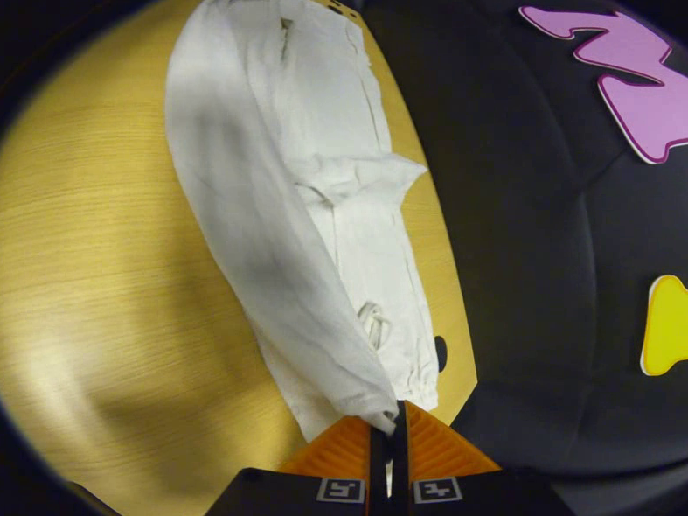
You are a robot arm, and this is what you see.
Between the spot at [482, 156] and the spot at [559, 198], which is further from where the shot was taken?
spot at [482, 156]

Which of the two, the spot at [558, 372] or the spot at [227, 429], is further from the camera?
spot at [558, 372]

depth of the spot at [513, 109]
Answer in cm. Just the number.
30.4

What's the depth of the spot at [573, 352] in this frame, in cm? Just the number.
29.2

Guess how far the spot at [544, 116] is from the lens. Answer in cm. Just the number.
27.1

